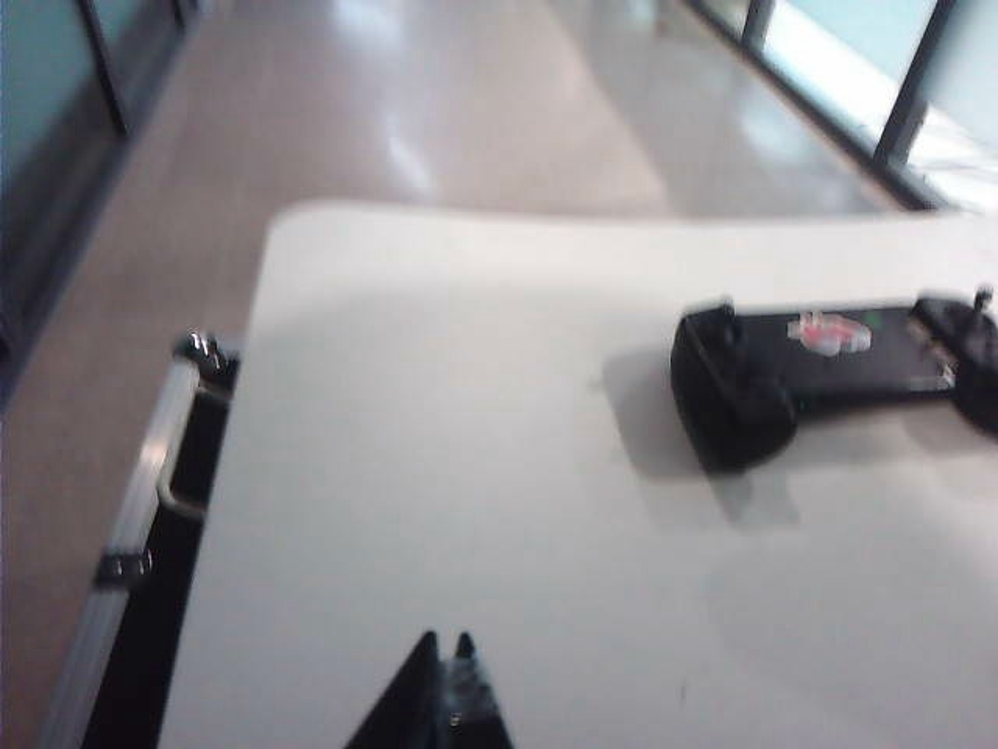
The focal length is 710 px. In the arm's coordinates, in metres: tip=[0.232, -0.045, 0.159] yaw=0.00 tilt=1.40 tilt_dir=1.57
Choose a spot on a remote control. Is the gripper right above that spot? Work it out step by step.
Remote control: pixel (828, 365)
Going straight down, the gripper lands: below the image
Error right in the image ≈ 0.201 m
Error up in the image ≈ 0.287 m
Image right, in the arm's axes = (cos(yaw), sin(yaw)) = (cos(0.00), sin(0.00)) = (1.000, 0.000)
Image up, in the arm's axes = (-sin(yaw), cos(yaw)) = (0.000, 1.000)
Move = error right × image right + error up × image up = 0.201 × (1.000, 0.000) + 0.287 × (0.000, 1.000) = (0.201, 0.287) m
Goal = tip + move = (0.232, -0.045) + (0.201, 0.287) = (0.433, 0.242) m
Distance to move = √(0.201² + 0.287²) = 0.350 m
Lined up (within 0.02 m)? 0.350 ≥ 0.02, so no
